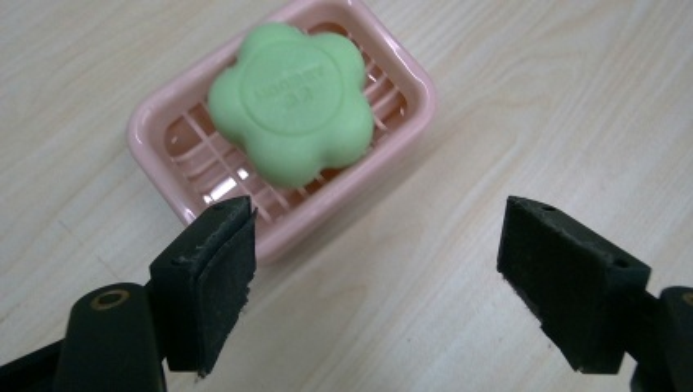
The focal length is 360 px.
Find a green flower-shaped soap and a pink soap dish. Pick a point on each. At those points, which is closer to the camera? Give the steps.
Green flower-shaped soap: at (290, 110), depth ~ 13.0 cm
Pink soap dish: at (198, 169), depth ~ 15.9 cm
Depths: 13.0 < 15.9
Answer: green flower-shaped soap
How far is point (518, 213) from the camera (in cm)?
8.8
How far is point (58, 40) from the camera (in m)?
0.183
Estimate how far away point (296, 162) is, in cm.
13.1
